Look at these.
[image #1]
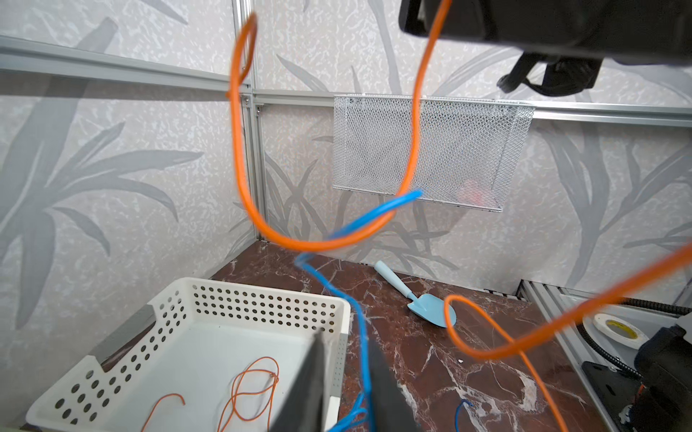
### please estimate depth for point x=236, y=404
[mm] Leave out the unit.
320

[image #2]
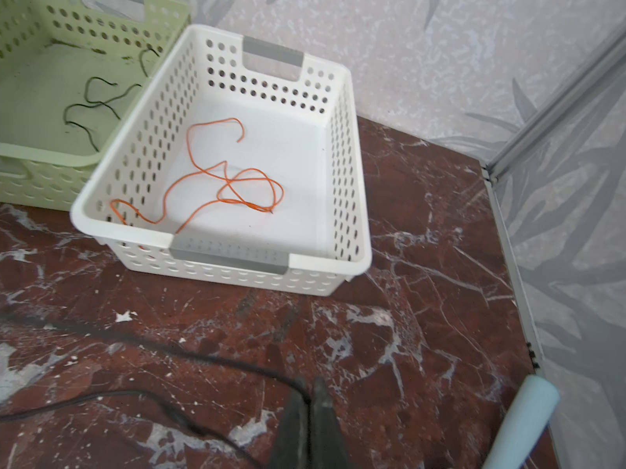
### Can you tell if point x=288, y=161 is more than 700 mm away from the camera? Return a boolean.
False

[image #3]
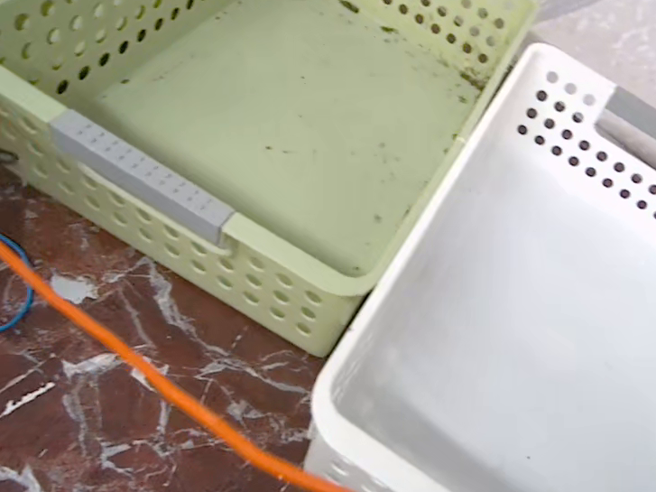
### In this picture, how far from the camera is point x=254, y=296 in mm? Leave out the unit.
318

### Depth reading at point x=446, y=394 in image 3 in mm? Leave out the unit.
328

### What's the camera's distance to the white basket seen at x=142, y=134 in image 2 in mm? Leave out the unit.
232

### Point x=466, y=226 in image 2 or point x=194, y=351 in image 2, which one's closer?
point x=194, y=351 in image 2

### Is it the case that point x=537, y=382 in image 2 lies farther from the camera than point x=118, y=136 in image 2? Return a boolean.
True

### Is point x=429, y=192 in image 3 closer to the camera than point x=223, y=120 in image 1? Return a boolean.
True

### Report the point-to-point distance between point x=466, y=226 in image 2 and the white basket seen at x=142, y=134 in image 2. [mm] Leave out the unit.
408

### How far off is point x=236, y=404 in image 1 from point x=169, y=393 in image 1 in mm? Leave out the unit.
92

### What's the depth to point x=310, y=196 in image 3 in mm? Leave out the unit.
384

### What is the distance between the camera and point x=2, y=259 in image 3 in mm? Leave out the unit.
334

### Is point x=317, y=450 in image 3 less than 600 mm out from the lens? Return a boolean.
True

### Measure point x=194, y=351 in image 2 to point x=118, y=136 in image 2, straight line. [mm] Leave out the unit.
175

